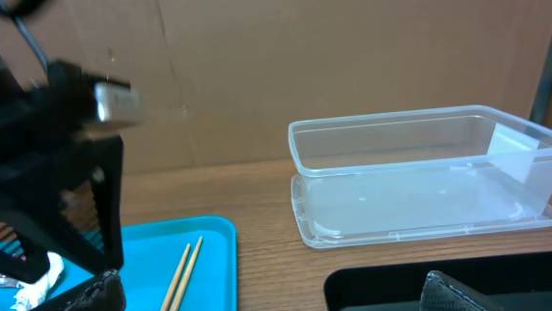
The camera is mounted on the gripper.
- the black tray at x=532, y=281 side-to-side offset (mm): right by 248
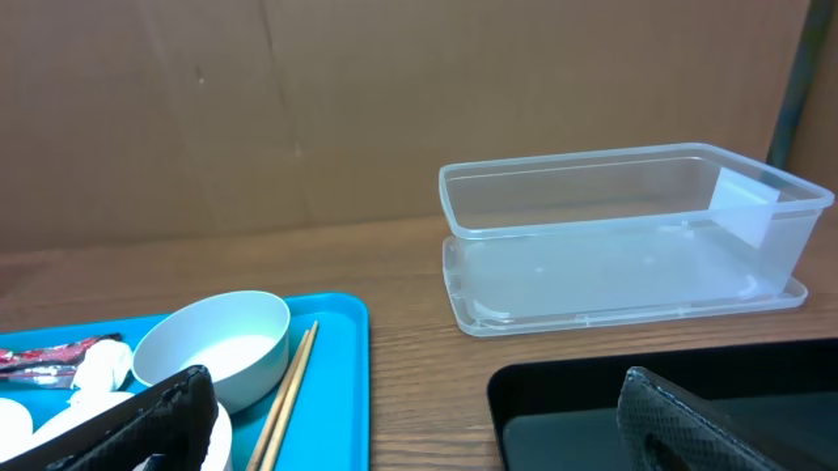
- the black tray at x=769, y=381 side-to-side offset (mm): right by 247
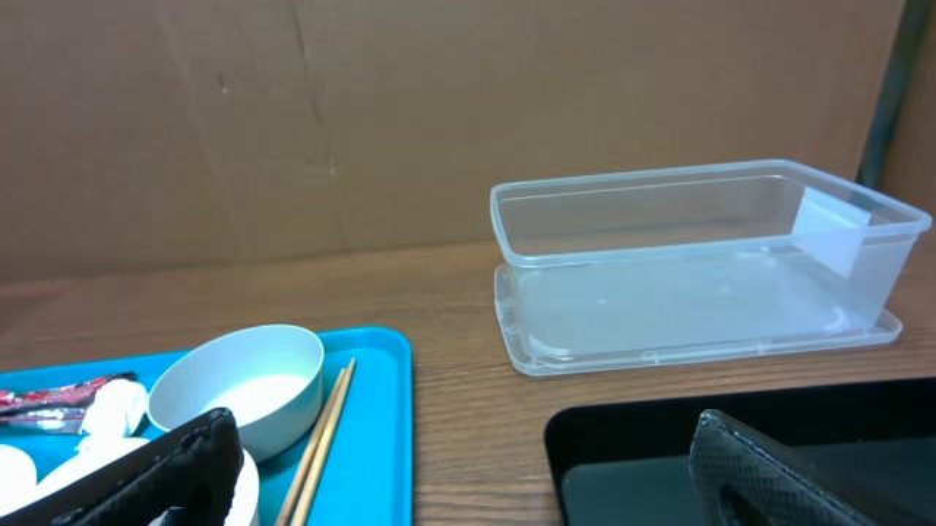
- the black tray at x=859, y=425 side-to-side offset (mm): right by 247
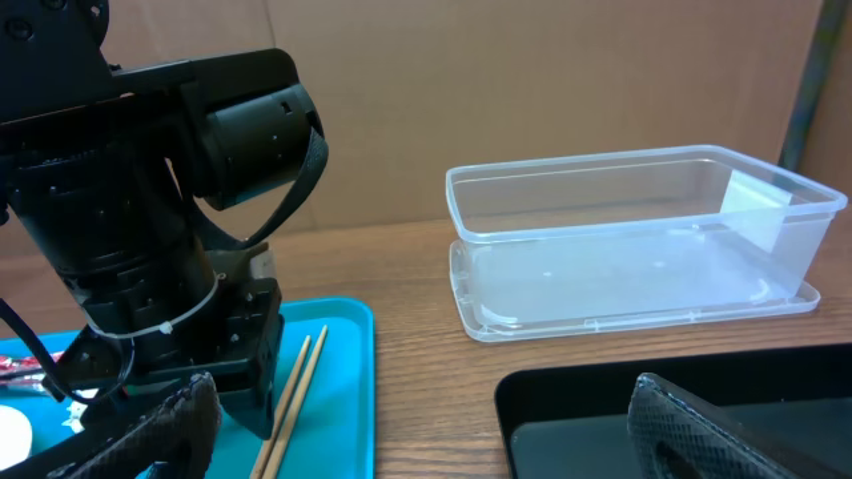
- the black tray at x=782, y=387 side-to-side offset (mm): right by 248
